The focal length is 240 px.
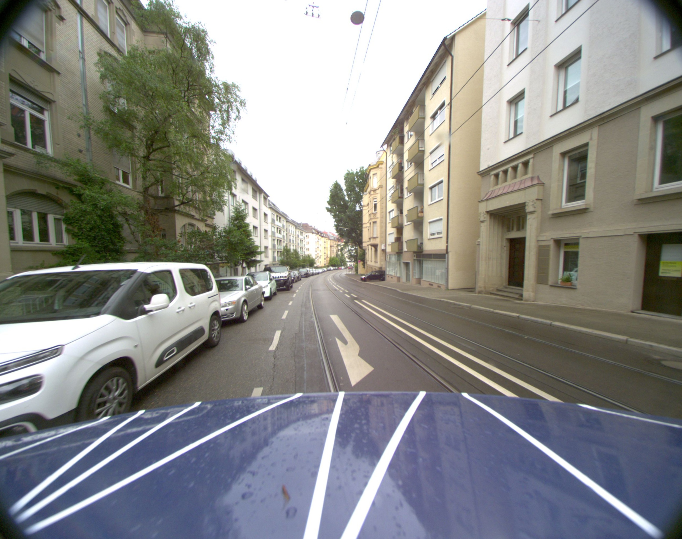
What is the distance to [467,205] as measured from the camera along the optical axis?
51.4 feet

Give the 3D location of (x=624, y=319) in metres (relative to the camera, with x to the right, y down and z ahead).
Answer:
(8.04, 1.34, 6.82)

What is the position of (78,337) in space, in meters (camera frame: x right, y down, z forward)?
(-2.53, 0.62, 2.29)

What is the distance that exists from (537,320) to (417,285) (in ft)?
45.8

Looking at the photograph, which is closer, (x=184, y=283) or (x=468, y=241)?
(x=184, y=283)

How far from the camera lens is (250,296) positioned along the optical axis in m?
8.18

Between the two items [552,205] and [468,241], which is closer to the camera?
[552,205]

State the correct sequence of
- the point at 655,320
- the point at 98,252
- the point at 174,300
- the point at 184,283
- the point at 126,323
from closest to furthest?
1. the point at 126,323
2. the point at 174,300
3. the point at 184,283
4. the point at 655,320
5. the point at 98,252

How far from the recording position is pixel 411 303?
11.5 meters

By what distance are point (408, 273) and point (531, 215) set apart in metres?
14.8

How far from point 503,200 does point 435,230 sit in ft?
22.8

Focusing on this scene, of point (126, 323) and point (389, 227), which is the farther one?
point (389, 227)

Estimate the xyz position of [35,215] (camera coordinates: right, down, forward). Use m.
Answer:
(-10.91, -2.00, 8.53)

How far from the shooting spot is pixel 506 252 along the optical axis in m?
11.9

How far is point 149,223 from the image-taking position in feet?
37.4

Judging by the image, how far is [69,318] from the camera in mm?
3497

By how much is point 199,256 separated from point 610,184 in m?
16.3

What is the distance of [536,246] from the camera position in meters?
9.55

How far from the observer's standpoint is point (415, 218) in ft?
64.8

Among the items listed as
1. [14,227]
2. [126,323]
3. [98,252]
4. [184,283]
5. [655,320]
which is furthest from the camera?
[98,252]

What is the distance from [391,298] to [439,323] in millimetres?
5871

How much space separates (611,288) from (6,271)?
57.4ft

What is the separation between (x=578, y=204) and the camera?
31.9 feet
